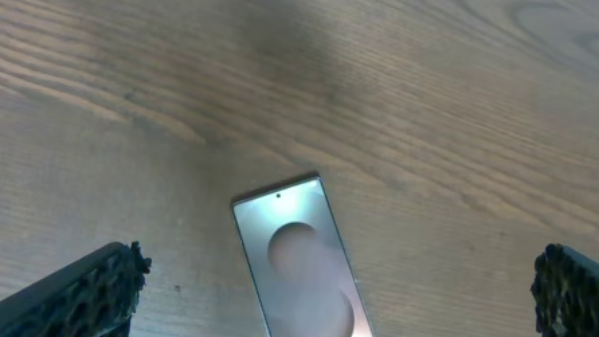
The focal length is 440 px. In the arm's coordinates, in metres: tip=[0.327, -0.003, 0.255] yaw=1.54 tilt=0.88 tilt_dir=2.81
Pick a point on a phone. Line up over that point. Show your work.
Phone: pixel (317, 324)
Spot straight below the gripper: (218, 279)
Offset right in the picture ≈ 0.077 m
Offset up in the picture ≈ -0.032 m
Picture right, in the arm's axes = (cos(yaw), sin(yaw)) = (cos(1.54), sin(1.54)) = (0.031, 1.000)
Picture up, in the arm's axes = (-sin(yaw), cos(yaw)) = (-1.000, 0.031)
Move = offset right × picture right + offset up × picture up = 0.077 × (0.031, 1.000) + (-0.032) × (-1.000, 0.031) = (0.034, 0.076) m
New position = tip + move = (0.327, -0.003) + (0.034, 0.076) = (0.361, 0.073) m
Distance to move = √(0.034² + 0.076²) = 0.083 m
Lined up to begin with (within 0.02 m)? 0.083 ≥ 0.02, so no
